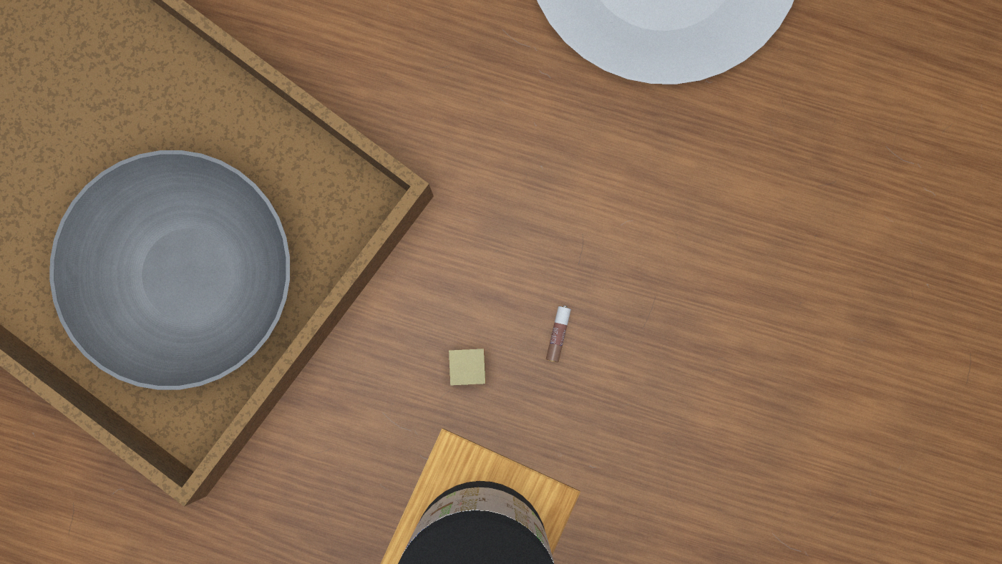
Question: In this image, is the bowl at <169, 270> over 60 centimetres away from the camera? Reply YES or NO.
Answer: YES.

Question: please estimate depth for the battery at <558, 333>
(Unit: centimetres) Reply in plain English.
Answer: About 105.4 centimetres.

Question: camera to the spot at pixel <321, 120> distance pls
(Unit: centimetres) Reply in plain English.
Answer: Roughly 100.5 centimetres from the viewpoint.

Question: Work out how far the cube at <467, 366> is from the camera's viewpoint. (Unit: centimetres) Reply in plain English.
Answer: 103.5 centimetres.

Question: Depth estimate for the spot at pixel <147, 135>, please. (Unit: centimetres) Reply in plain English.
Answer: It's roughly 107.0 centimetres from the lens.

